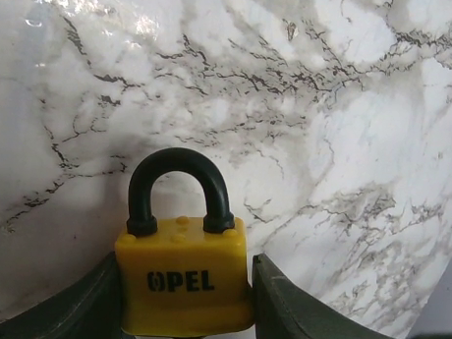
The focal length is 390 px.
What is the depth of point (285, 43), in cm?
15.8
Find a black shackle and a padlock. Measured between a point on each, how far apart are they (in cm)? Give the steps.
Black shackle: at (178, 159), depth ≈ 12.2 cm
Padlock: at (182, 265), depth ≈ 12.3 cm
Difference across the image ≈ 3.4 cm
Depth difference = 12.3 - 12.2 = 0.1 cm
Distance = √(difference across the image² + depth difference²) = √(3.4² + 0.1²) = 3.4 cm
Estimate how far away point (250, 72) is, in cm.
15.3
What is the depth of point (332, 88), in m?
0.19
